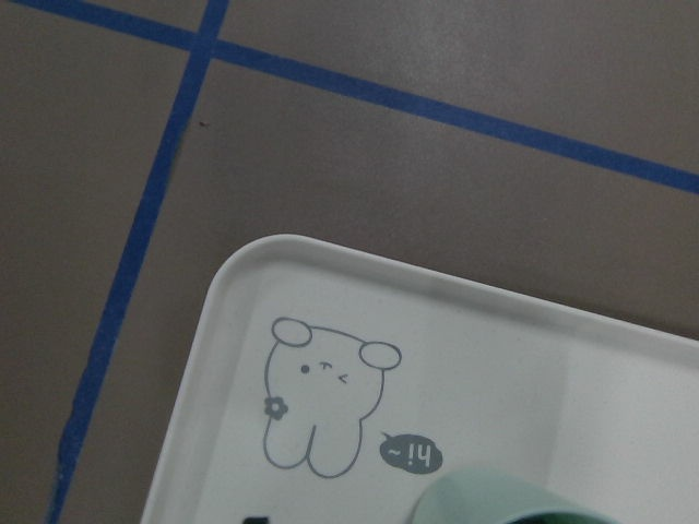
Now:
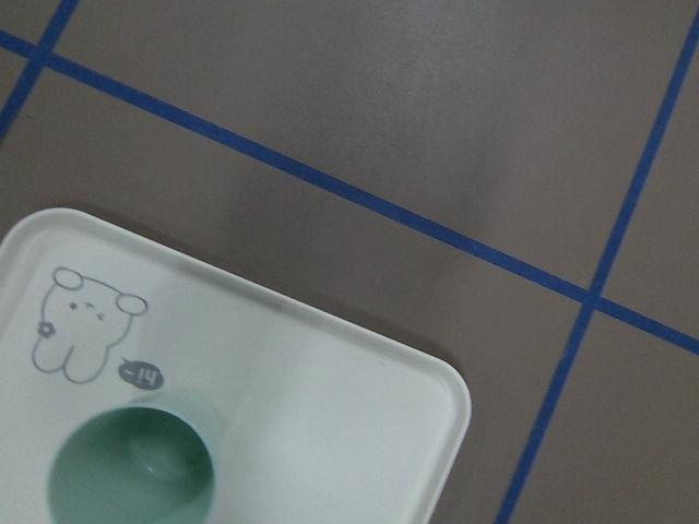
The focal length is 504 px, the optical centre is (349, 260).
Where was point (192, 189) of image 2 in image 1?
[427, 187]
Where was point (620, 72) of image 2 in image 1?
out of view
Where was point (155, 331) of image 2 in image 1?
[419, 387]
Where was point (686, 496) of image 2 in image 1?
out of view
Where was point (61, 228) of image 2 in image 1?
[272, 266]
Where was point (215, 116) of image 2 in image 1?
[437, 88]
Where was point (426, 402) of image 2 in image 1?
out of view
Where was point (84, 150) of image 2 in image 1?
[281, 157]
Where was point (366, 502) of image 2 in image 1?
out of view
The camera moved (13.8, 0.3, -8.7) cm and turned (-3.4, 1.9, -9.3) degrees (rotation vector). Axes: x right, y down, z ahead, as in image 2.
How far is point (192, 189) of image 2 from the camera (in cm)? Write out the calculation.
In image 1: (427, 187)
Lens distortion: small
With the camera's turn undone = (427, 187) rotated by (3.4, -1.9, 9.3) degrees = (424, 169)
Shift in x = 424 - 192 = 232 px
Pixels from centre = 424 - 349 = 75 px
Depth = (focal length * move right - pixels from centre * move ahead) / shift = (504 * 13.8 - 75 * (-8.7)) / 232 = (6955.2 - (-652.5)) / 232 = 7607.7 / 232 = 32.8 cm
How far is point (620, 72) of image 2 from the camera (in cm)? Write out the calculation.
In image 1: out of view, so can't triangulate
Depth by eye ≈ 37.3 cm
